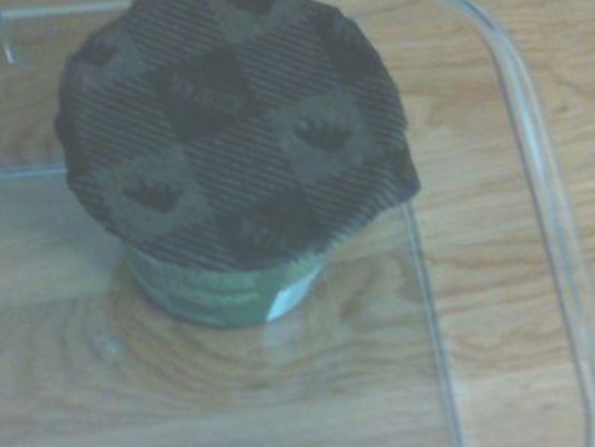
**Give the depth of the container seen at 571,350 relative to the camera. Measure in mm. A rough figure will do. Reply in plain English.**
The depth is 331 millimetres.

**Let me know the depth of the cereal seen at 233,125. Measure in mm. A rough figure will do. Reply in plain English.**
About 250 millimetres.

**I'd like to know how much farther the spot at 409,435 is than the spot at 87,63 from where the camera is. Measure in mm. A rough figure will do. Reply in plain English.**
Roughly 57 millimetres farther from the camera.

**camera to the spot at 251,224 distance pls
Measure in mm. A rough figure will do. Reply in plain English.**
Around 237 millimetres.

**What's the camera's distance to the spot at 337,132 (mm)? A rough figure will do. Reply in plain English.**
That's 251 millimetres.

